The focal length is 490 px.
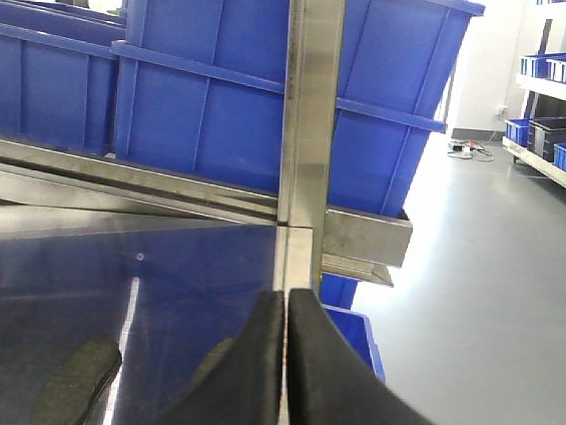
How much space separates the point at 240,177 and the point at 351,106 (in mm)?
193

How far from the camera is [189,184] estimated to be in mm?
701

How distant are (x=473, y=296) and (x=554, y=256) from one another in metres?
0.72

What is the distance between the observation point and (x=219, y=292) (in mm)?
491

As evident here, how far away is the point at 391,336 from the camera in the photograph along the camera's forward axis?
5.905ft

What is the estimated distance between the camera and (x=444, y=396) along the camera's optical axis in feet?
5.01

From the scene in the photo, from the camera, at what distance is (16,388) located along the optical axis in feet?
1.15

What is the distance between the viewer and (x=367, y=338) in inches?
42.85

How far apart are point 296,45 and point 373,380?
21.61 inches

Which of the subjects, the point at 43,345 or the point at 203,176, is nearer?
the point at 43,345

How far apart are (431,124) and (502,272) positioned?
1.88 m

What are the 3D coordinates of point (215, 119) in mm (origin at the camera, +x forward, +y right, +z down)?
(713, -96, -134)

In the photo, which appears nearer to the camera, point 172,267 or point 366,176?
point 172,267

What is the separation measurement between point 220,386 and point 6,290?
1.525 ft

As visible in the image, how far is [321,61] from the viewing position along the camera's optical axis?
1.916 ft

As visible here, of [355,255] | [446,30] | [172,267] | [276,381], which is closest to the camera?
[276,381]

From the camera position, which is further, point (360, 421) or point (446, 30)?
point (446, 30)

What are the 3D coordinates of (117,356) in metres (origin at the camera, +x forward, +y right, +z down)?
(0.378, -0.124, 0.108)

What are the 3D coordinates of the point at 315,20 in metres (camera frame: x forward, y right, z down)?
(0.568, 0.037, -0.221)

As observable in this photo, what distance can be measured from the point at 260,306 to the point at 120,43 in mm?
654

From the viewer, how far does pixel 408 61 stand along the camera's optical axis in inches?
26.49

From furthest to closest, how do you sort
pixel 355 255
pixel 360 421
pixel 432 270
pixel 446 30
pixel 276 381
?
pixel 432 270
pixel 355 255
pixel 446 30
pixel 276 381
pixel 360 421

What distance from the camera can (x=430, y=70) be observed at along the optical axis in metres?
0.68
